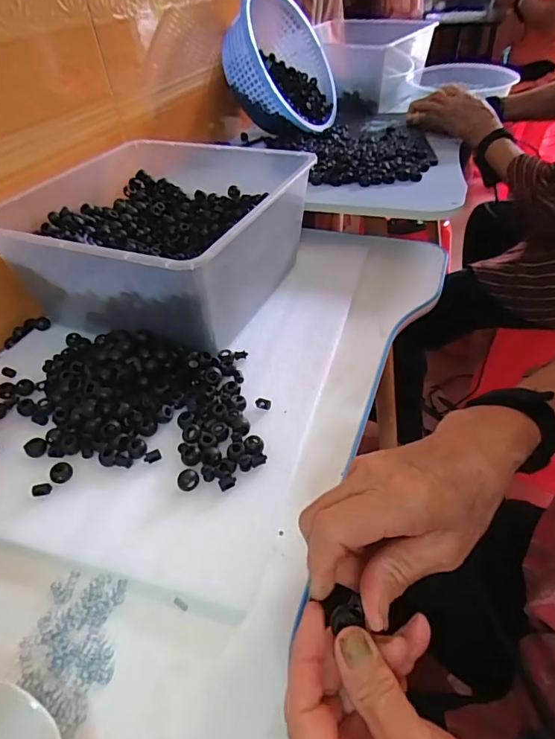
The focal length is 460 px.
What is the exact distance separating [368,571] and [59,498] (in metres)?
0.273

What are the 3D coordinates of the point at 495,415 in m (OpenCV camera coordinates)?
(0.143, 0.030, 0.301)

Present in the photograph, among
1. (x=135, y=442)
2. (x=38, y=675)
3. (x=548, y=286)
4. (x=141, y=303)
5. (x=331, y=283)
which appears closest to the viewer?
(x=38, y=675)

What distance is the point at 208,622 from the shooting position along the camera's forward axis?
0.324 m

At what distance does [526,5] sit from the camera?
166.5 cm

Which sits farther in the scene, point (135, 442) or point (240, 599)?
point (135, 442)

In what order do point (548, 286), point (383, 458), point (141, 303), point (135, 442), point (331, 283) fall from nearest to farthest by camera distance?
point (383, 458)
point (135, 442)
point (141, 303)
point (331, 283)
point (548, 286)

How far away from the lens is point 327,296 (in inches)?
22.99

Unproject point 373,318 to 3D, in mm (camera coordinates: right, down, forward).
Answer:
(119, -64, 564)

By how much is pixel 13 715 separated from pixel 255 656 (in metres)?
0.145

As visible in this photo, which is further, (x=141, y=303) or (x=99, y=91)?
(x=99, y=91)

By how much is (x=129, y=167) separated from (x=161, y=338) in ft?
1.103

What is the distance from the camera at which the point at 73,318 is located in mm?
571

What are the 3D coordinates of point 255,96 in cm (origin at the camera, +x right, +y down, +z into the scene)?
(-4.2, -51.9, 85.2)

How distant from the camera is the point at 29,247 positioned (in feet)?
1.514

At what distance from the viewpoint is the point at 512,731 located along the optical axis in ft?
1.195

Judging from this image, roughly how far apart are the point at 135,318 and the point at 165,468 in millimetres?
170

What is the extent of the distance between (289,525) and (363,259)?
1.362ft

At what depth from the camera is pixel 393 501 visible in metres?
0.236

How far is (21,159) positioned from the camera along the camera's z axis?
1.880ft

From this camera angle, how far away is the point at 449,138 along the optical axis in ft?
2.858

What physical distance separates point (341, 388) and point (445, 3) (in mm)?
2415

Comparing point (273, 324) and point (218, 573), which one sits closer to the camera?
point (218, 573)
